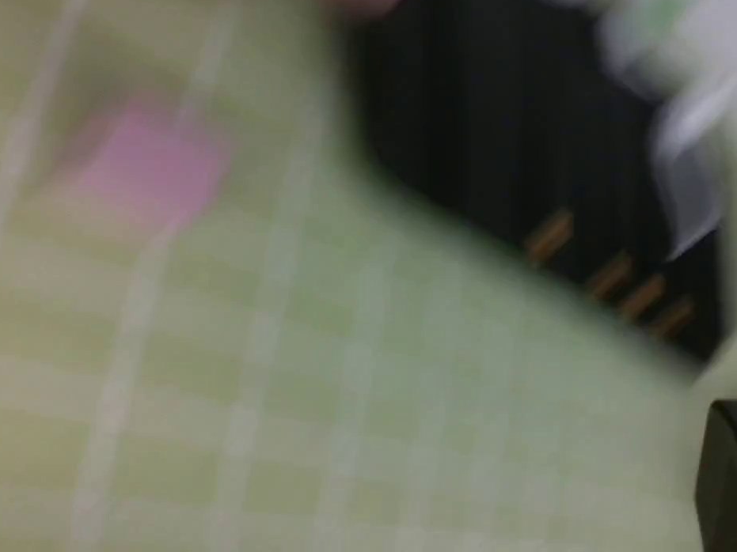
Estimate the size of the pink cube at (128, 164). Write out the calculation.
Physical size ≈ 4.5 cm
Edges: (76, 138), (207, 203)
Apparent size = √((207 - 76)² + (203 - 138)²) = 146 px
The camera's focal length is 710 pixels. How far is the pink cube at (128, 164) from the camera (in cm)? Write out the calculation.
Distance from the camera = focal length × physical size / apparent size = 710 × 4.5 / 146 = 21.9 cm
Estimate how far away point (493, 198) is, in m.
0.42
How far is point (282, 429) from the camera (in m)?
0.28
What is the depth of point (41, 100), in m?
0.23
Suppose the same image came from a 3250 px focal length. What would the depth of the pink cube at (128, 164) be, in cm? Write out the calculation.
Distance from the camera = focal length × physical size / apparent size = 3250 × 4.5 / 146 = 100.2 cm
